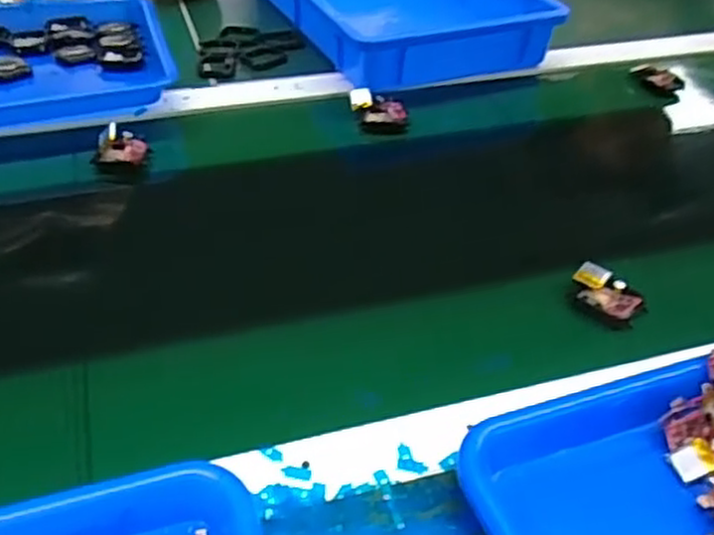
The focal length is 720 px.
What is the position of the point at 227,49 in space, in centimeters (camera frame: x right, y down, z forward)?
(-13.8, -23.3, 76.8)

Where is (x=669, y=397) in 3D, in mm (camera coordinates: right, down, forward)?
(172, 72, 400)

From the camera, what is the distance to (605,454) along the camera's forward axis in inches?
15.40

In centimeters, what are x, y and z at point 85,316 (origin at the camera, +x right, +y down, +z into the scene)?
(-39.1, 7.0, 103.0)

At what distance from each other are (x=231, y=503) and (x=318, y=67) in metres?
0.523

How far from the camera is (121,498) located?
1.158ft

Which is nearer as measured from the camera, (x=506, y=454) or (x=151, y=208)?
(x=506, y=454)

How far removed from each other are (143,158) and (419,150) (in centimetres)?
52.3

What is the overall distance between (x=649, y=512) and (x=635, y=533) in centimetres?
1.7

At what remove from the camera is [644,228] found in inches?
52.07

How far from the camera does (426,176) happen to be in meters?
1.067

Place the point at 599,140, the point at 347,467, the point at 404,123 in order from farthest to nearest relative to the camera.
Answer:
the point at 599,140 > the point at 404,123 > the point at 347,467

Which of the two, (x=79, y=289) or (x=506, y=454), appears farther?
(x=79, y=289)

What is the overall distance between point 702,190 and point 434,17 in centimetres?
73.0

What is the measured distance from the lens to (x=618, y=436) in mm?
395

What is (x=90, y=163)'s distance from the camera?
0.607 metres

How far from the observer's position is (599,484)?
38.2cm

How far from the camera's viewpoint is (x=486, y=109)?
765 mm

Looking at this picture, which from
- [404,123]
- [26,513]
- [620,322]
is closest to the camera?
[26,513]

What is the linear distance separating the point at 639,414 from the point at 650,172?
100.1 centimetres

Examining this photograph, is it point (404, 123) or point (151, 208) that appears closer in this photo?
point (404, 123)

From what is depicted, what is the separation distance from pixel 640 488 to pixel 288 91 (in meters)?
0.494

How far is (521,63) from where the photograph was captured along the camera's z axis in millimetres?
763
